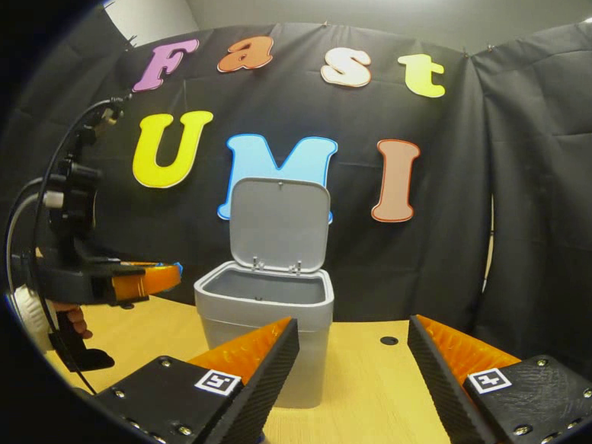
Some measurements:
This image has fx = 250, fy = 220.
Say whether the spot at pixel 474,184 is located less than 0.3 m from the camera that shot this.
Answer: Nope
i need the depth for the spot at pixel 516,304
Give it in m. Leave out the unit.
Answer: 0.447
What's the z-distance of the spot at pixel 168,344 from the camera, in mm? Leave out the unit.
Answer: 470
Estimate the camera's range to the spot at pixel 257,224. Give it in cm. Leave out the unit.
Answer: 45.9
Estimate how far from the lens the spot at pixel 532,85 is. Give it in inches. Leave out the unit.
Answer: 14.7
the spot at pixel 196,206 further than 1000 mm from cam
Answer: Nope
